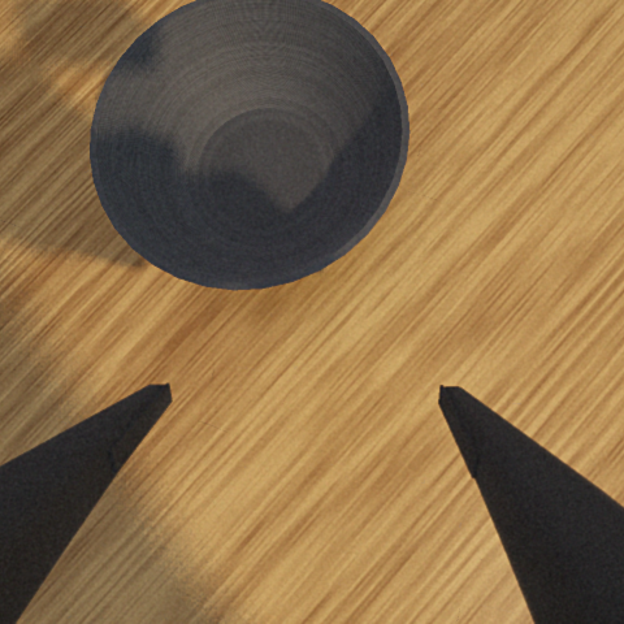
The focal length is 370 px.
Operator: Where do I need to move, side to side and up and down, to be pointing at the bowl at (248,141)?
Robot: left 36 millimetres / up 79 millimetres
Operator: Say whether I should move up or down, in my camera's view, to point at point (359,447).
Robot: down
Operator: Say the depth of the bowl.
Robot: 188 millimetres
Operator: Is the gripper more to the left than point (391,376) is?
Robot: yep
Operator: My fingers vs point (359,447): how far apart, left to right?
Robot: right 20 millimetres
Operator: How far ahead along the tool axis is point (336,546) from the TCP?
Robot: 27 millimetres
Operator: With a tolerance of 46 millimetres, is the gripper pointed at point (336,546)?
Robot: nope
